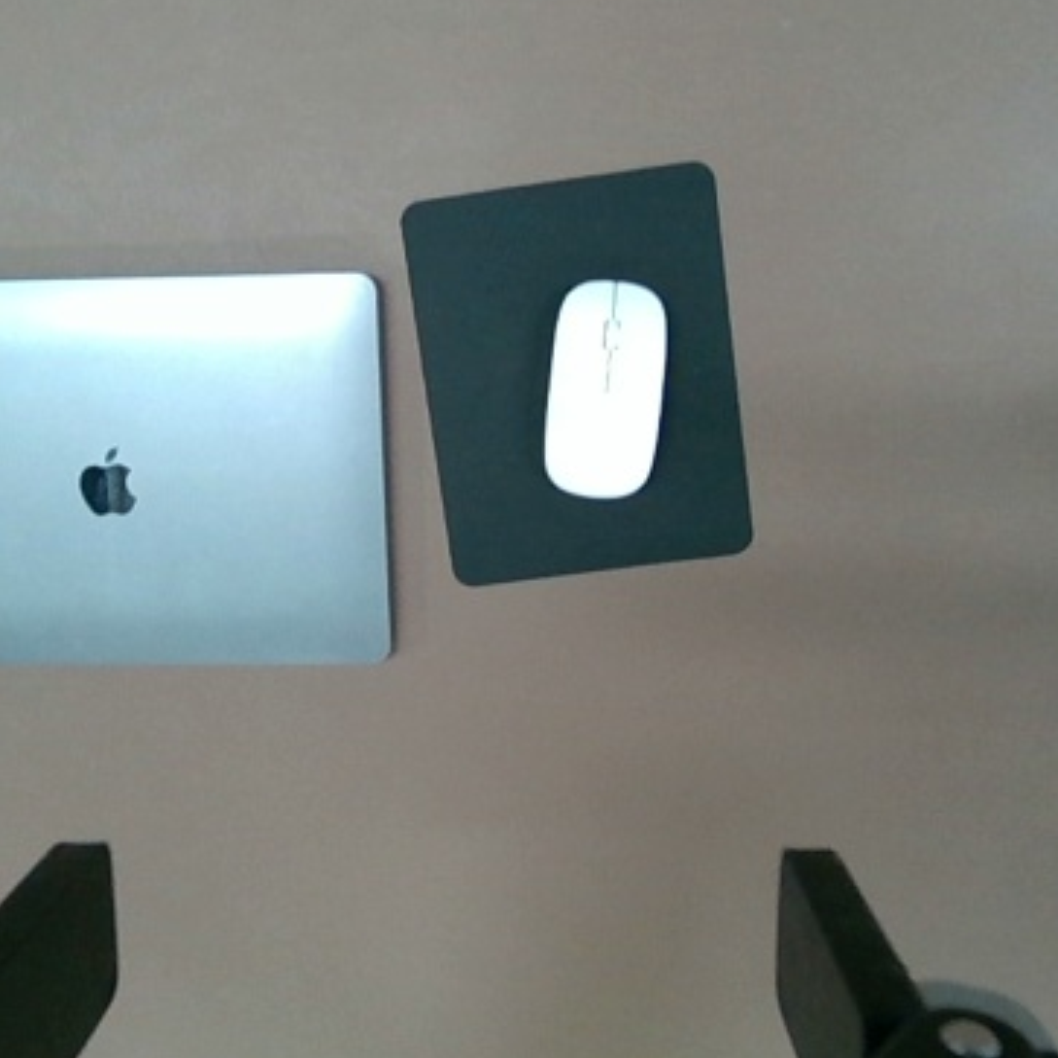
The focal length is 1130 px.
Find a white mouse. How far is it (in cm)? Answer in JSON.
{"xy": [613, 322], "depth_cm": 57.1}
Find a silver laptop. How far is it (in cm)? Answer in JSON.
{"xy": [115, 467], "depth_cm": 60.9}
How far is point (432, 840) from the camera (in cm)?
65.0
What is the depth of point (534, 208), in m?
0.59
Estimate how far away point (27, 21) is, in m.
0.58
